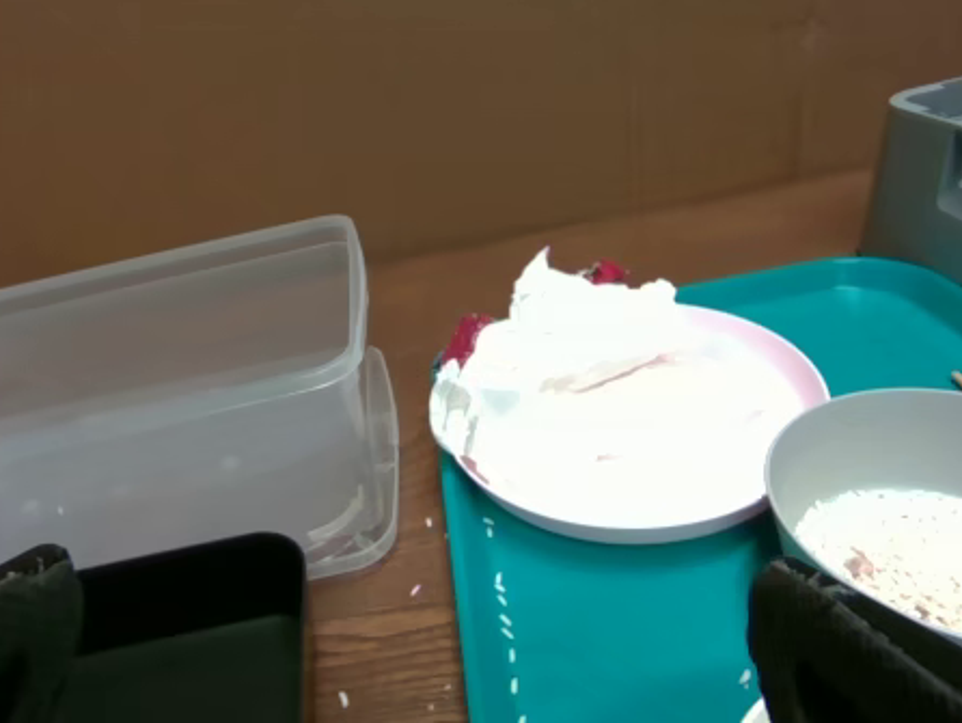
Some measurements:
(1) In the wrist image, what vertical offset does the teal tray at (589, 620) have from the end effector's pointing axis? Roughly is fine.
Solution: 15 centimetres down.
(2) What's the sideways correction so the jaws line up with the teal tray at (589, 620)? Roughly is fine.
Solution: 7 centimetres to the right.
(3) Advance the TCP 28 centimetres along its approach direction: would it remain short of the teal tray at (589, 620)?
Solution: No.
